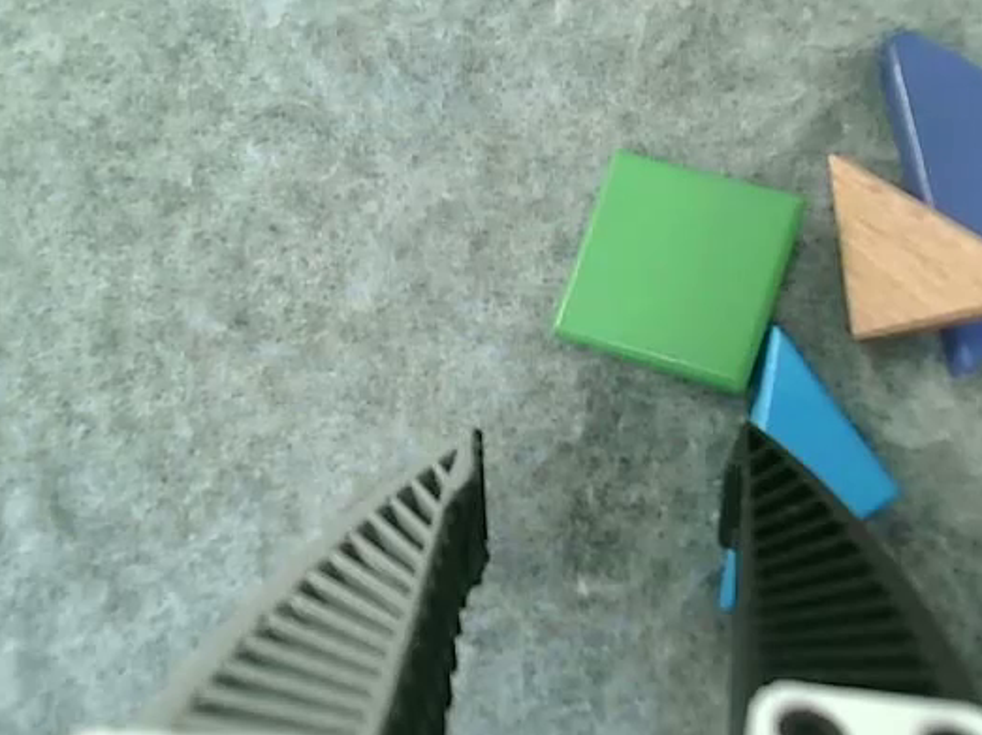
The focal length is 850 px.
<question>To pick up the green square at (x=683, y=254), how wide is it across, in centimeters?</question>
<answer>3.1cm</answer>
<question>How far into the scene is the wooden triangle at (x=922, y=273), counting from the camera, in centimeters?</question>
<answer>12.6cm</answer>
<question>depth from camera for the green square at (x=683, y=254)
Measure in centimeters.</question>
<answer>13.6cm</answer>
